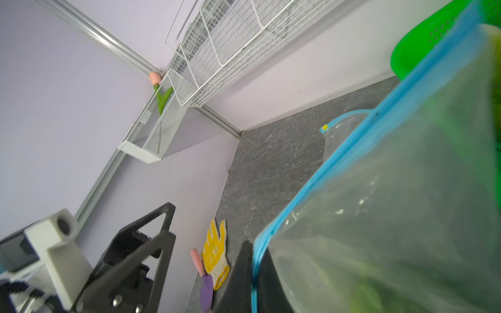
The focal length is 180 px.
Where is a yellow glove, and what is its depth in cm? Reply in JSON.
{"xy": [214, 246], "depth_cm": 60.3}
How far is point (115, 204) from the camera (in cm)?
54.6
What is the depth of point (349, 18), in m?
0.370
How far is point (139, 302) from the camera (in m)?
0.154
